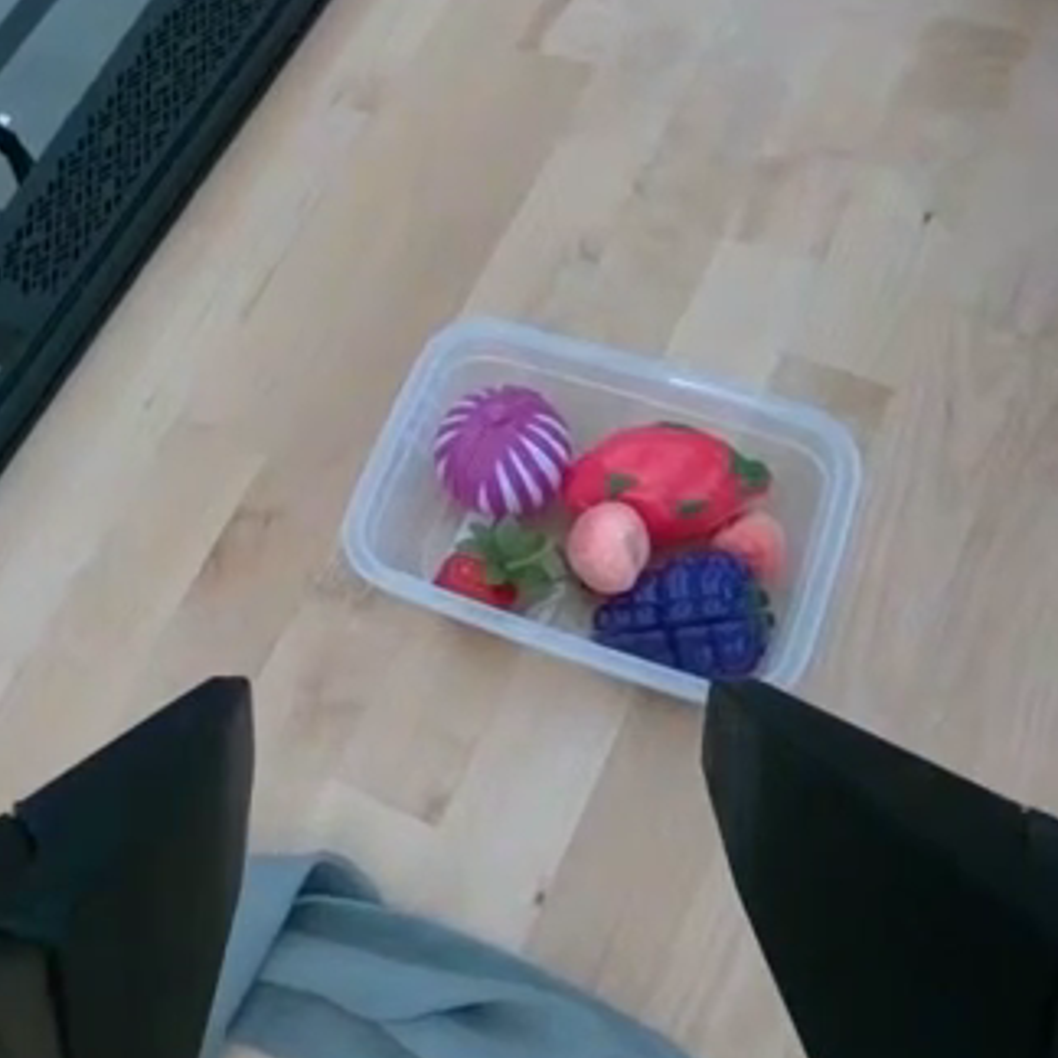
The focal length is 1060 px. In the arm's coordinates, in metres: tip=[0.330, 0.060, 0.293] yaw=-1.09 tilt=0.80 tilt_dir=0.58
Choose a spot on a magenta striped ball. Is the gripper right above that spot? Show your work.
Magenta striped ball: pixel (501, 445)
Spot straight below the gripper: (511, 959)
Gap right in the image ≈ 0.005 m
Gap up in the image ≈ 0.186 m
Image right, in the arm's axes = (cos(yaw), sin(yaw)) = (cos(-1.09), sin(-1.09)) = (0.462, -0.887)
Image up, in the arm's axes = (-sin(yaw), cos(yaw)) = (0.887, 0.462)
Move = gap right · image right + gap up · image up = 0.005 · (0.462, -0.887) + 0.186 · (0.887, 0.462) = (0.167, 0.081) m
Target = tip + move = (0.330, 0.060) + (0.167, 0.081) = (0.497, 0.141) m
Length of the move = √(0.167² + 0.081²) = 0.186 m
Lined up (within 0.02 m)? 0.186 ≥ 0.02, so no
